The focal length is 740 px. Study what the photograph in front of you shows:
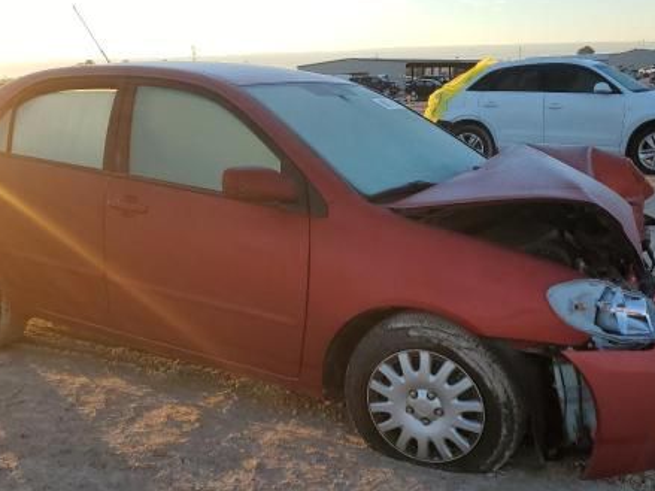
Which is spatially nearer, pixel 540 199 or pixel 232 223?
pixel 540 199

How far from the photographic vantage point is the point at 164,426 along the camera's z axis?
344 cm

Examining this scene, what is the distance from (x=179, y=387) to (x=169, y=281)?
2.37 ft

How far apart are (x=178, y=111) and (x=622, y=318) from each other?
7.05ft

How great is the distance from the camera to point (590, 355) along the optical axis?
2676mm

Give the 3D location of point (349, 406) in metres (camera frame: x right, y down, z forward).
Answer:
(0.10, 0.69, 3.16)

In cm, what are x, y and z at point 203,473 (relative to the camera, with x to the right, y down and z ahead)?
(-51, 95, 304)

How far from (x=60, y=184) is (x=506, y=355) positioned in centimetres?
236

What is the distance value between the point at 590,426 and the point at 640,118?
9.22m

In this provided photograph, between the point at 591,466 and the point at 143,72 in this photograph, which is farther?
the point at 143,72

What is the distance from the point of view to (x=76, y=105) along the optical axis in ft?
12.7

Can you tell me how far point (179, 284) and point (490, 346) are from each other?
1.44 metres

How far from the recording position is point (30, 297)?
4.01m

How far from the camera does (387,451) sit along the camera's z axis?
3.14m

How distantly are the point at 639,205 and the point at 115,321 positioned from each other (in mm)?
2730

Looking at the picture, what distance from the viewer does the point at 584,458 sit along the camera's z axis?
10.0 feet

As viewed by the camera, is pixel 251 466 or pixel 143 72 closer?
pixel 251 466

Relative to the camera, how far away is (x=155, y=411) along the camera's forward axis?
3592 millimetres

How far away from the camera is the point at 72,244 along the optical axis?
12.2 feet

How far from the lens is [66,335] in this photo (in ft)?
15.2

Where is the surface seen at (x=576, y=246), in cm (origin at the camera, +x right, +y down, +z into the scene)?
(106, 1, 319)
